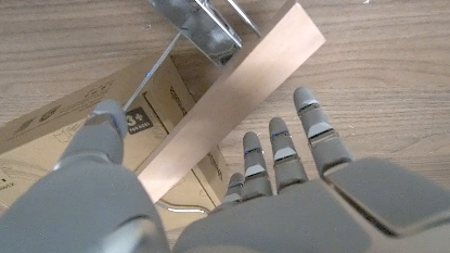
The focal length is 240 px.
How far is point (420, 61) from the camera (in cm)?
21.5
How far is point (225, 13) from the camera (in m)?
0.194
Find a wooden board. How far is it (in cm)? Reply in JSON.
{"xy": [269, 58], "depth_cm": 13.7}
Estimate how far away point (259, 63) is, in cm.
13.9
